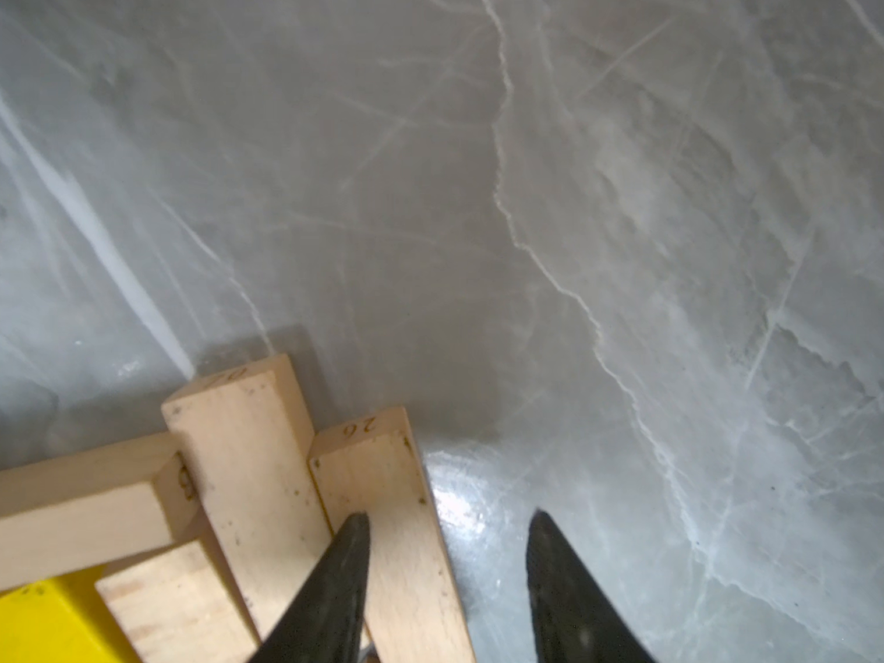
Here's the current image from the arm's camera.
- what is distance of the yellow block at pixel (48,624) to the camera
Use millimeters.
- 89 mm
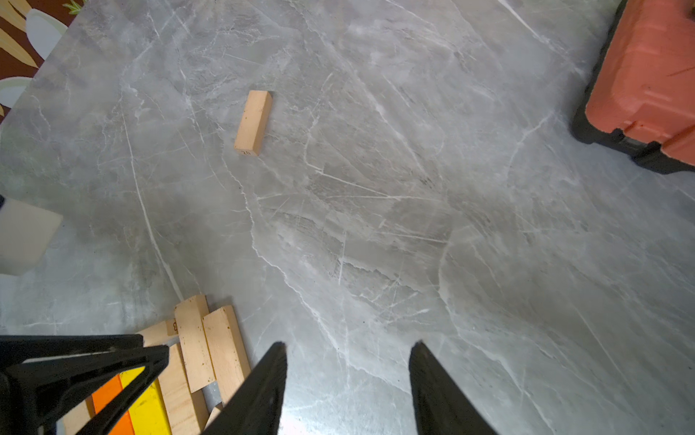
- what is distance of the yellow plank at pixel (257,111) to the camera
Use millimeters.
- 288 mm
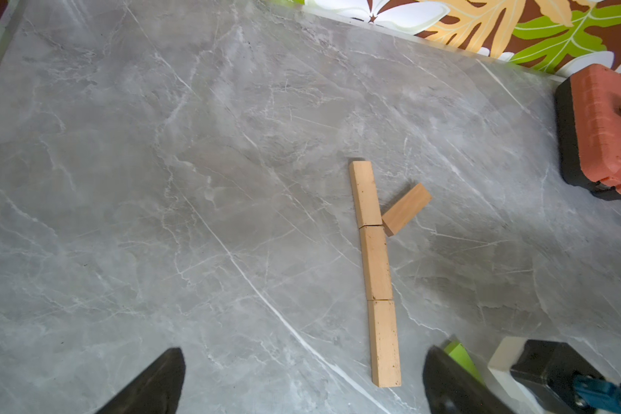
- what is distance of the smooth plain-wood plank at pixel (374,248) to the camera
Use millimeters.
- 278 mm
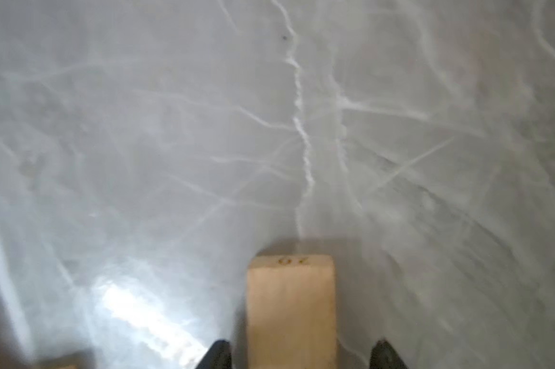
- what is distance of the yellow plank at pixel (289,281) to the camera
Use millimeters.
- 87 mm
